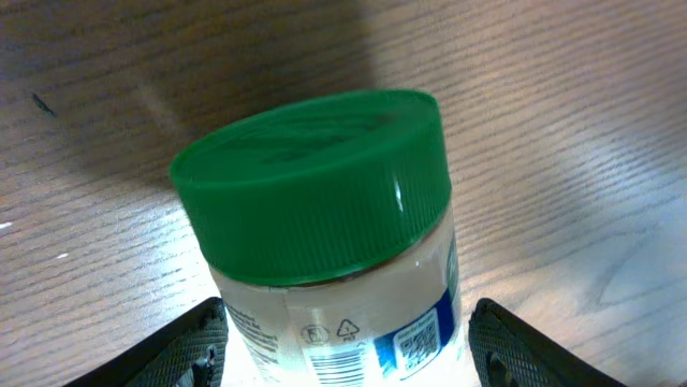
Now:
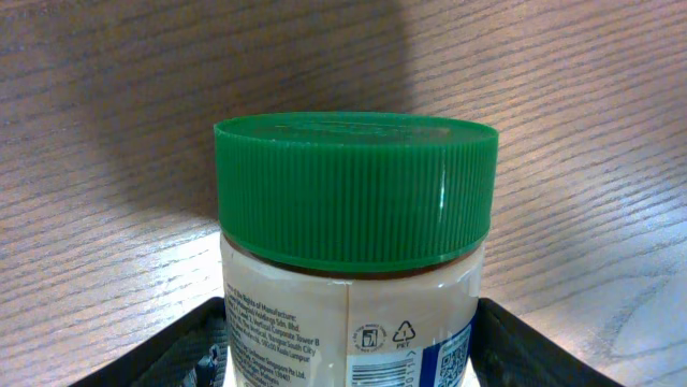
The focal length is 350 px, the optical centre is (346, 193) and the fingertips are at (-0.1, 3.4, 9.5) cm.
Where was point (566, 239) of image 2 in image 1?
[574, 202]
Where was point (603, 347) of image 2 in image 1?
[595, 296]
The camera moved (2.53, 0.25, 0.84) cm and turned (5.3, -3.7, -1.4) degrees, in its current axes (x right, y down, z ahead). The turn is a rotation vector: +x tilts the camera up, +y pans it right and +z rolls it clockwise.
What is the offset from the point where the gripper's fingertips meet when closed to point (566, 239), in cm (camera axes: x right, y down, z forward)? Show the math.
Match in image 1: (574, 202)
Lens distortion: small
Corrected for the turn = (574, 202) rotated by (-5.3, 3.7, 1.4) degrees = (609, 242)
Shift in x = 609 − 566 = 43 px
Pixels from centre = 609 − 346 = 263 px
Depth = (focal length × move right − pixels from centre × move ahead) / shift = (350 × 2.53 − 263 × 0.84) / 43 = (885.5 − 220.92) / 43 = 664.58 / 43 = 15.5 cm
Right of the camera = (x − centre x) × depth / focal length = (566 − 346) × 15.5 / 350 = 9.7 cm
Down from the camera = (y − centre y) × depth / focal length = (239 − 193) × 15.5 / 350 = 2.0 cm
From the fingertips = (right, down, depth) − fingertips = (9.7, 2.0, 15.5) − (-0.1, 3.4, 9.5) = (9.8, -1.4, 6.0) cm
If I closed now, would that point be between the fingertips? no
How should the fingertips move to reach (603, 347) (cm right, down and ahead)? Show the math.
Match in image 1: (595, 296)
Lens distortion: small
Corrected for the turn = (595, 296) rotated by (-5.3, 3.7, 1.4) degrees = (637, 346)
Shift in x = 637 − 603 = 34 px
Pixels from centre = 637 − 346 = 291 px
Depth = (focal length × move right − pixels from centre × move ahead) / shift = (350 × 2.53 − 291 × 0.84) / 34 = (885.5 − 244.44) / 34 = 641.06 / 34 = 18.9 cm
Right of the camera ≈ 14.1 cm
Down from the camera ≈ 8.4 cm
From the fingertips = (right, down, depth) − fingertips = (14.1, 8.4, 18.9) − (-0.1, 3.4, 9.5) = (14.2, 5.0, 9.4) cm
If I closed now, would that point be between the fingertips? no
